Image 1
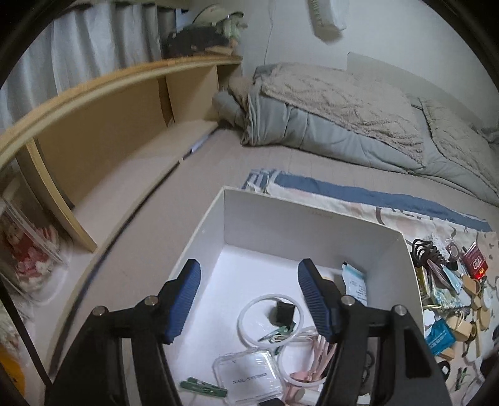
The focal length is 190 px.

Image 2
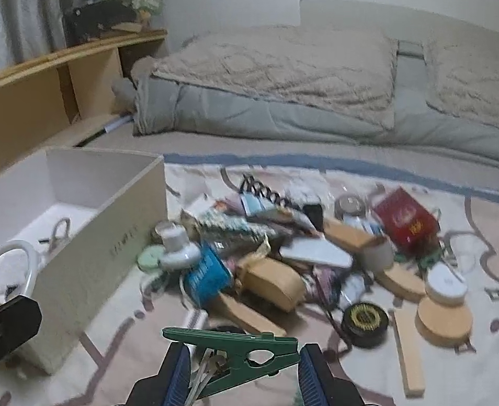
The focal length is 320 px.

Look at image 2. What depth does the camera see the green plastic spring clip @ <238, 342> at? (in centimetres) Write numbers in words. Eleven centimetres.
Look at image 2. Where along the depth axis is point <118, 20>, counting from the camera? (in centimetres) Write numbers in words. One hundred three centimetres.
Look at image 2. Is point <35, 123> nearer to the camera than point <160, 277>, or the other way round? Point <160, 277>.
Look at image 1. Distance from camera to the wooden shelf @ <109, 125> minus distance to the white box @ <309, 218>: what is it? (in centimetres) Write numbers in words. Twenty-three centimetres.
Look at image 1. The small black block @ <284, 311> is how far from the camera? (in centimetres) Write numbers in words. Twenty-two centimetres.
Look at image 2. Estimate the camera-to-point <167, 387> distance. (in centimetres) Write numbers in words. Eight centimetres.
